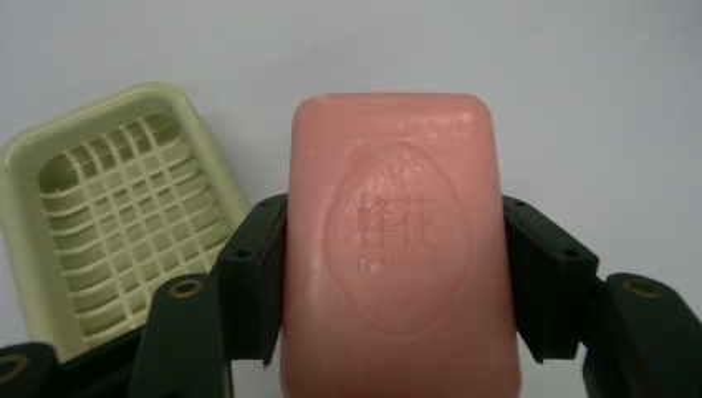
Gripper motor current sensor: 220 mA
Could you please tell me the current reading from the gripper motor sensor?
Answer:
The gripper motor current reading is 220 mA.
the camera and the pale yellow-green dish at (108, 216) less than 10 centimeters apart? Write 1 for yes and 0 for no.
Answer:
0
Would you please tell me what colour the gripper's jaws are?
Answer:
The gripper's jaws are black or very dark.
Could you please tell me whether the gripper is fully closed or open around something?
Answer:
The gripper is partly open, with its jaws on either side of a bar of soap.
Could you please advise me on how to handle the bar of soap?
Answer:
Hold it firmly but gently by its sides, as soap can be slippery and may dent if squeezed too hard.
